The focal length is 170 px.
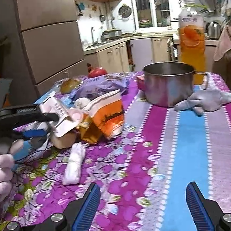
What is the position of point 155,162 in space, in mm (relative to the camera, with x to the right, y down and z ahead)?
(63, 74, 245)

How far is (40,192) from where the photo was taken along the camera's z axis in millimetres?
239

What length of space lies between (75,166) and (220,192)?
22.6cm

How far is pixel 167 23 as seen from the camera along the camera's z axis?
9.497 ft

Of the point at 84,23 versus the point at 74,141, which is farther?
the point at 84,23

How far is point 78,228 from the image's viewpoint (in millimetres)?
69

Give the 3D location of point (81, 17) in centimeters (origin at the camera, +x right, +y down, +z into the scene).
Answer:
(-58.8, -155.6, 221.8)

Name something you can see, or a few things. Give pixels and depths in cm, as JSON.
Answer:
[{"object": "orange juice bottle", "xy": [191, 40], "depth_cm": 41.7}, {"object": "grey glove", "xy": [205, 99], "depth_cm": 33.7}, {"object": "flowered tablecloth", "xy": [170, 153], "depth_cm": 25.8}, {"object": "white crumpled tissue", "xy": [74, 163], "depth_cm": 25.7}, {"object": "steel pot", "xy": [167, 85], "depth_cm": 36.0}]

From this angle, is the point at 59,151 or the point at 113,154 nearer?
the point at 113,154

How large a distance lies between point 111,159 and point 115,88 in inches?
10.41

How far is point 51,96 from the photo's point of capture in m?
0.368

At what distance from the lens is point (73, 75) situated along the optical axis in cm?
119.0

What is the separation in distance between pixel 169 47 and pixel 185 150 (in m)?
1.676

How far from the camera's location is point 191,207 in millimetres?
87

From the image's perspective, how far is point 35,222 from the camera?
18.9 cm

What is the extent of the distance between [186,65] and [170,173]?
31.6cm

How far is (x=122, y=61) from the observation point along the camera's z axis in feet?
7.781

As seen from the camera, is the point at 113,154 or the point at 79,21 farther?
the point at 79,21
